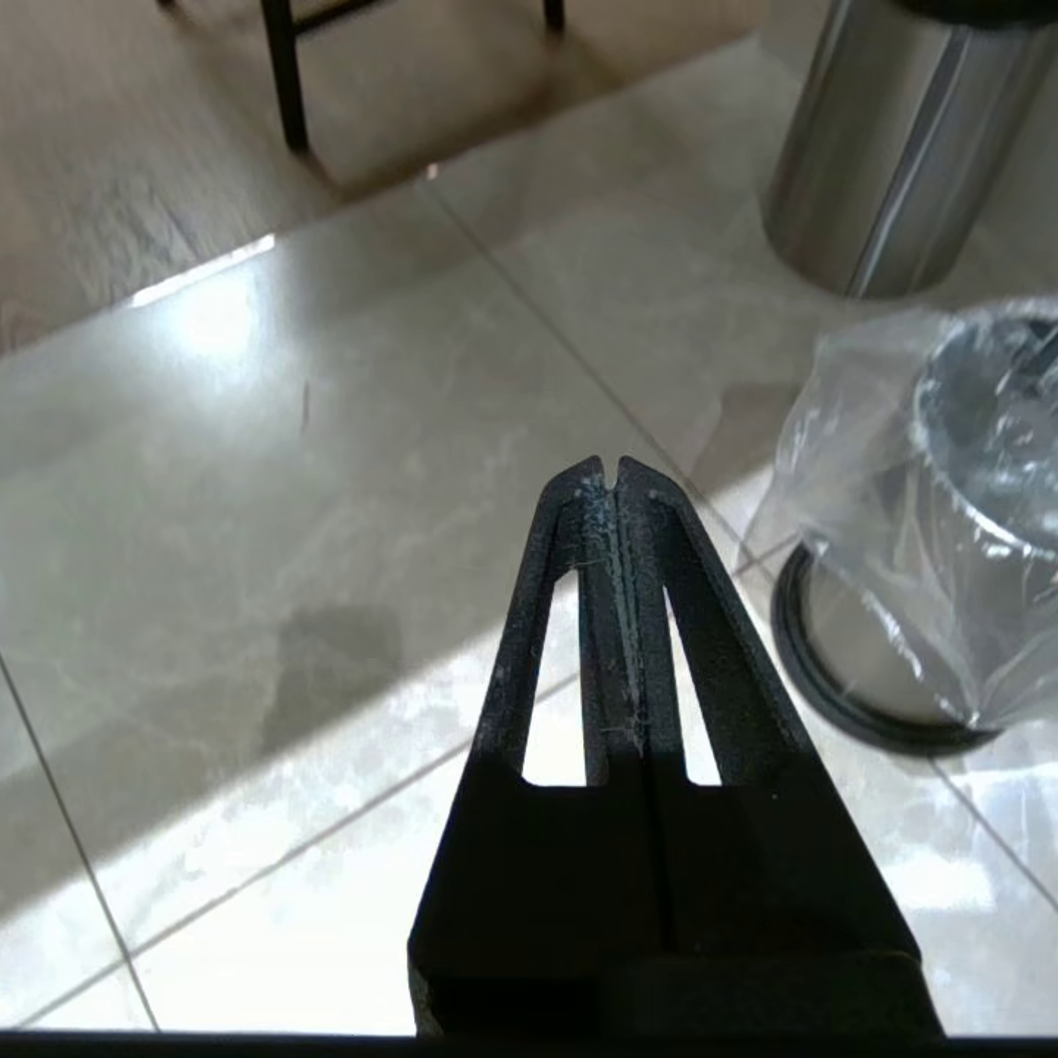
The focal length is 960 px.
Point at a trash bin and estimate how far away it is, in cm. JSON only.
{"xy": [929, 68], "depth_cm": 84.0}
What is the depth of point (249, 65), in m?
1.293
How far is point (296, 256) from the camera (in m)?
1.108
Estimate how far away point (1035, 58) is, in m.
0.831
